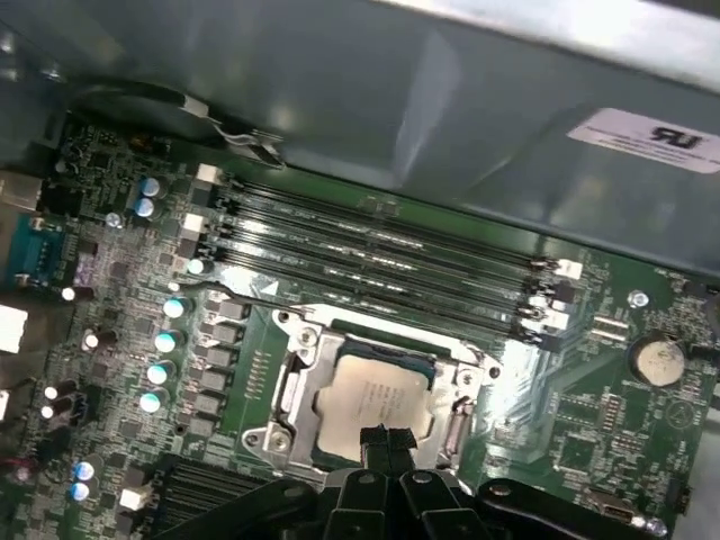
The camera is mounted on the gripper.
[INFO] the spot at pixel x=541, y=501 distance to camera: 10.5 cm
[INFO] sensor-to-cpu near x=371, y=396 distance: 18.8 cm
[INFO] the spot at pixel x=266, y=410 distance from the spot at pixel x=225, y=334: 3.8 cm
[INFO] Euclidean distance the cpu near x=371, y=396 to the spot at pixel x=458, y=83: 13.6 cm
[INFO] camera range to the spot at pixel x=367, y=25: 7.6 cm
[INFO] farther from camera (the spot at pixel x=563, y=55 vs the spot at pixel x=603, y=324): The spot at pixel x=603, y=324
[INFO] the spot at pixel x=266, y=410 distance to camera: 19.6 cm
